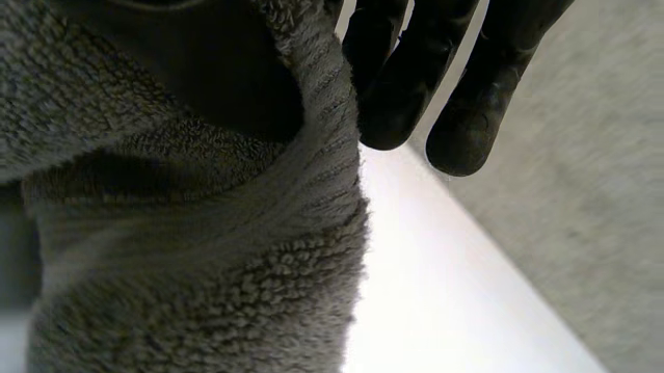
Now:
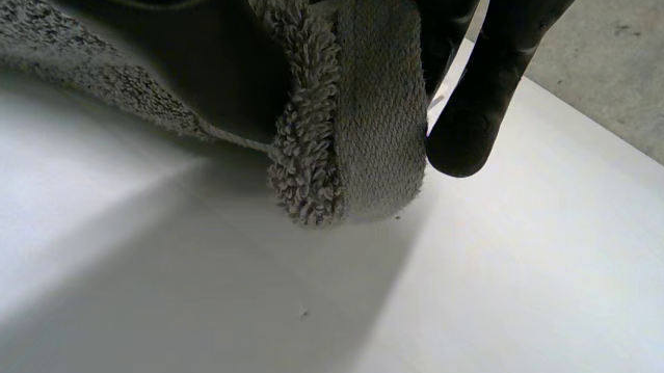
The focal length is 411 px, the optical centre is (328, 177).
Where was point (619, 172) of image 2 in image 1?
[543, 354]
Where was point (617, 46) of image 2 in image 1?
[569, 245]
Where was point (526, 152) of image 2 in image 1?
[468, 323]
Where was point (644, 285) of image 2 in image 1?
out of view
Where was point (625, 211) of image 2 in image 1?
out of view
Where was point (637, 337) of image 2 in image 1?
out of view
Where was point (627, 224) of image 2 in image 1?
out of view
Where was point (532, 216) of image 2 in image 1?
out of view
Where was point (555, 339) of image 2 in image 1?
out of view
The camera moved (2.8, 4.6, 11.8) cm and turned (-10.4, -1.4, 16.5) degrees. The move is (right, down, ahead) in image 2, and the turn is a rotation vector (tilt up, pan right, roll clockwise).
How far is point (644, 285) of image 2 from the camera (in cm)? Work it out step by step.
In image 1: out of view, so can't triangulate
Estimated depth ≈ 23.9 cm
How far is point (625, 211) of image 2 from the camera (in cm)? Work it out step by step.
In image 1: out of view, so can't triangulate
Estimated depth ≈ 32.0 cm
